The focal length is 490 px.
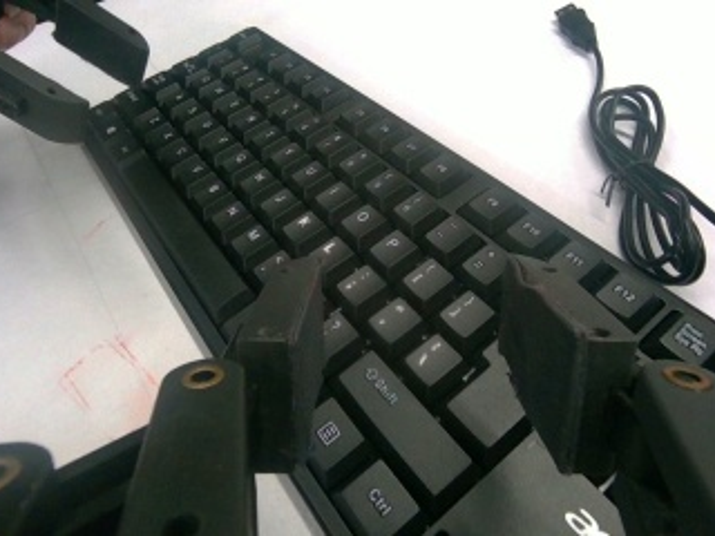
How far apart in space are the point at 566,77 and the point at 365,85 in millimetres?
112

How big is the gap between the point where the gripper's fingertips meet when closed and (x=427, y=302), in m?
0.051

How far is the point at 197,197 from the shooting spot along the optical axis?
8.45 inches

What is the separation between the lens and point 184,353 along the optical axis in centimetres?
18.9

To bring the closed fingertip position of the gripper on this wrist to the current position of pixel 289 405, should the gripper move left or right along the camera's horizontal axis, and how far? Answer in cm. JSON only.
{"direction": "left", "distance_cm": 2.2}

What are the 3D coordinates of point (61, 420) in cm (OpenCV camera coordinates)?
(-10.8, 5.6, 17.9)

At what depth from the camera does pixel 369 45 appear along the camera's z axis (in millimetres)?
310

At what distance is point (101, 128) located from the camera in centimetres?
26.5

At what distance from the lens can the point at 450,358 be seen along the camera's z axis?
0.486ft

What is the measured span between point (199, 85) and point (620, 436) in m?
0.270

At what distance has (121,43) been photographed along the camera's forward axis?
0.209m

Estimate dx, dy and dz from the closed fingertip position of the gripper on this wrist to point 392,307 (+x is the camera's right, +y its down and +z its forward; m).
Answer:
(0.000, 0.007, 0.050)

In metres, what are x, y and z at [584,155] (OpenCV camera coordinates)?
(0.107, -0.053, 0.225)

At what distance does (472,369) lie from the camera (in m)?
0.149

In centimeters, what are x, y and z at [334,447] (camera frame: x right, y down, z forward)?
(-0.7, 5.1, 13.9)

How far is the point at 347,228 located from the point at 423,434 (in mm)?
83

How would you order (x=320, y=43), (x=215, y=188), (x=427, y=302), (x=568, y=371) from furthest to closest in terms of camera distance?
(x=320, y=43) → (x=215, y=188) → (x=427, y=302) → (x=568, y=371)

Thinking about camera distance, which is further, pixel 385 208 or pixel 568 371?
pixel 385 208

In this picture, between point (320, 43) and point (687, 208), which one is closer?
point (687, 208)

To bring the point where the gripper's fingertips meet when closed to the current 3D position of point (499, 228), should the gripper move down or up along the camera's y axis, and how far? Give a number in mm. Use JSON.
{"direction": "up", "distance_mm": 21}

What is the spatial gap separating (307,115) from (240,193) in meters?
0.055

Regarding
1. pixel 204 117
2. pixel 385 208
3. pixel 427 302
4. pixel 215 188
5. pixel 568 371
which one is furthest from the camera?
pixel 204 117

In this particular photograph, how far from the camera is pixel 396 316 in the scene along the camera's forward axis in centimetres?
16.0

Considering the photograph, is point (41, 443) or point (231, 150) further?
point (231, 150)

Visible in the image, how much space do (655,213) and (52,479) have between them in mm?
205

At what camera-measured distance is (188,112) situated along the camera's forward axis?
10.14 inches

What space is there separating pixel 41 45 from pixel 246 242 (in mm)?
321
